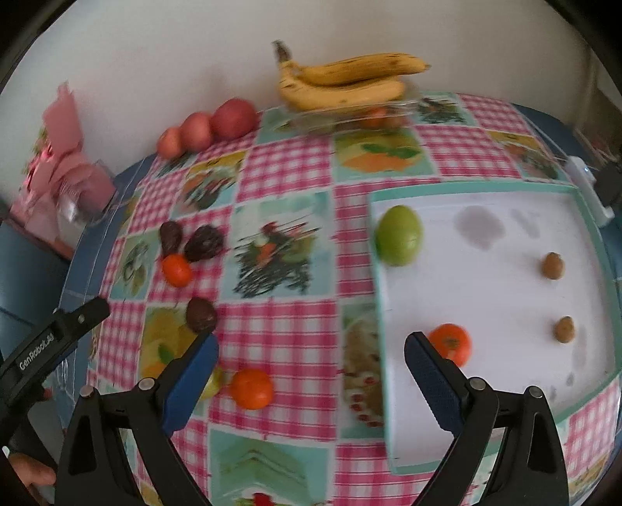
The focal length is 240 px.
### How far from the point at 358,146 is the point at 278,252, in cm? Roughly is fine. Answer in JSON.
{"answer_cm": 17}

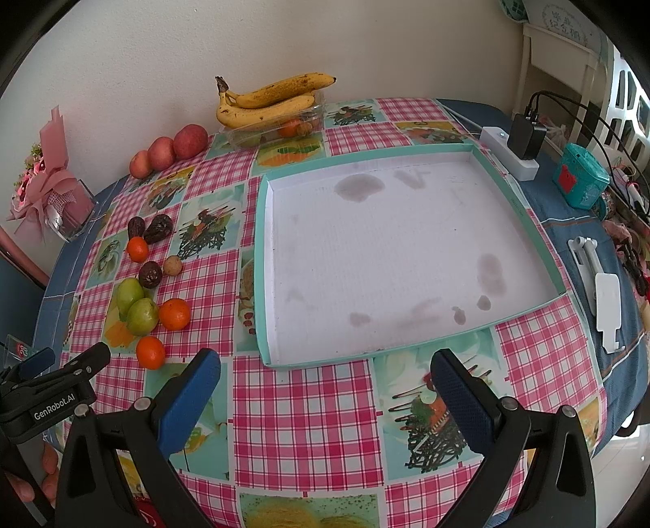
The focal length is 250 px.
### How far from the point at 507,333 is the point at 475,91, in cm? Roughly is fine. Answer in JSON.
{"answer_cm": 57}

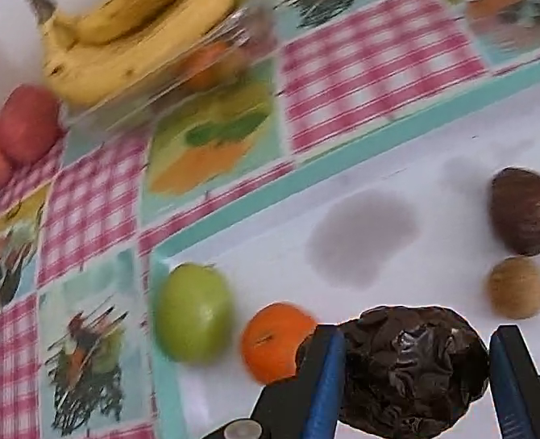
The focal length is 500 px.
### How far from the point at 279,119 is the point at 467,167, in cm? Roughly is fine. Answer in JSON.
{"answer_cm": 13}

